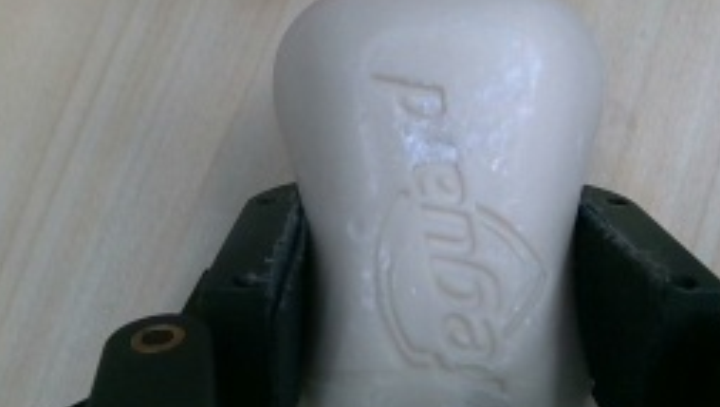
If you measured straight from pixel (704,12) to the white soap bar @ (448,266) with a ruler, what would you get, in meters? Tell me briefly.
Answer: The real-world distance between pixel (704,12) and the white soap bar @ (448,266) is approximately 0.11 meters.
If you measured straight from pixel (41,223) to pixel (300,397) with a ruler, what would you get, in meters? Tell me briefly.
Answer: The real-world distance between pixel (41,223) and pixel (300,397) is approximately 0.09 meters.
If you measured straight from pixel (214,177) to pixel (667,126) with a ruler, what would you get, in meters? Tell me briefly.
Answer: The real-world distance between pixel (214,177) and pixel (667,126) is approximately 0.10 meters.
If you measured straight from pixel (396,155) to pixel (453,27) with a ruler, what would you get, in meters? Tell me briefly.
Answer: The real-world distance between pixel (396,155) and pixel (453,27) is approximately 0.02 meters.
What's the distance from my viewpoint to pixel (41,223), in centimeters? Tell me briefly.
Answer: Pixel (41,223) has a depth from the camera of 14 centimeters.
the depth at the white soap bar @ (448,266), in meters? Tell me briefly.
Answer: In camera coordinates, the white soap bar @ (448,266) has a depth of 0.07 meters.
